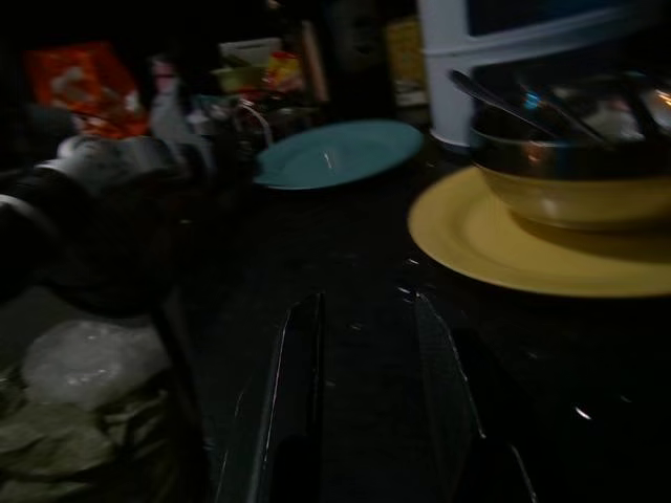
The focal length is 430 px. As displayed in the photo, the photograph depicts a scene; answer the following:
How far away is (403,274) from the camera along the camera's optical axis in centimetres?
27.4

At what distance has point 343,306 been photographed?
259 mm

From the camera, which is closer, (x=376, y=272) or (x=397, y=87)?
(x=376, y=272)

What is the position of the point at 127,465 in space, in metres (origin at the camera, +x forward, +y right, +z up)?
(0.849, -0.442, -0.480)

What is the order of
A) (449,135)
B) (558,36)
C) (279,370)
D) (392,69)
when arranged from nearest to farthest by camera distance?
(279,370), (558,36), (449,135), (392,69)

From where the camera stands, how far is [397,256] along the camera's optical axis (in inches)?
11.63

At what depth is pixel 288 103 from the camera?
2.846 ft

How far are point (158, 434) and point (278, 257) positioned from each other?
793 mm

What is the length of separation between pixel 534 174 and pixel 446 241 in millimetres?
70

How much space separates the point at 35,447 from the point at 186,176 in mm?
776

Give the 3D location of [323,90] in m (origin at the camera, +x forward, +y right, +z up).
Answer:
(0.757, -0.027, 0.269)

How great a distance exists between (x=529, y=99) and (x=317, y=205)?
0.209 m

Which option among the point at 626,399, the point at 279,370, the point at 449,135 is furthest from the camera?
the point at 449,135

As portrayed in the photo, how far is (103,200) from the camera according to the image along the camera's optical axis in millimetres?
338

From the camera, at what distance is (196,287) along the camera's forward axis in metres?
0.324

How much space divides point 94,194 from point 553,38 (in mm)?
417

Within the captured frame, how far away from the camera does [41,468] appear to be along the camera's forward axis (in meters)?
0.787

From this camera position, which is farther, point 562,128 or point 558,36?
point 558,36

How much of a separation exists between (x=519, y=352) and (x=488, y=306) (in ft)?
0.114

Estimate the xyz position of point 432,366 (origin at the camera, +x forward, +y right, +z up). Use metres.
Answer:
(0.087, 0.020, -0.027)

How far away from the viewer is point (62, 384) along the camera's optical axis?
897 mm

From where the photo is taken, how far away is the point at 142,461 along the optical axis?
0.871 m

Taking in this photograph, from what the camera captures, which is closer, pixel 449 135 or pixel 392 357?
pixel 392 357
